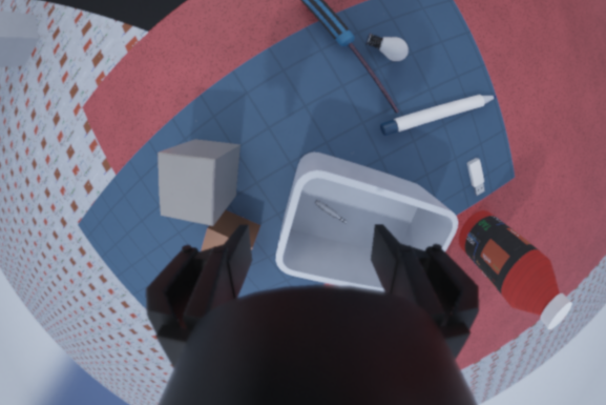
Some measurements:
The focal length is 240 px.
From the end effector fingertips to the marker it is 0.163 m.
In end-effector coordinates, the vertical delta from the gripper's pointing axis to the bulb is 0.131 m up.
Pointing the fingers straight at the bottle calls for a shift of 0.183 m right and 0.042 m down.
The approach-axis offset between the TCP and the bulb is 0.079 m.
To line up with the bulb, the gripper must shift right.
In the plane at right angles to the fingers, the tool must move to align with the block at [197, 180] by 0.078 m left and 0.027 m up.
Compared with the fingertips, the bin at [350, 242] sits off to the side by 0.042 m right.
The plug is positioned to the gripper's right.
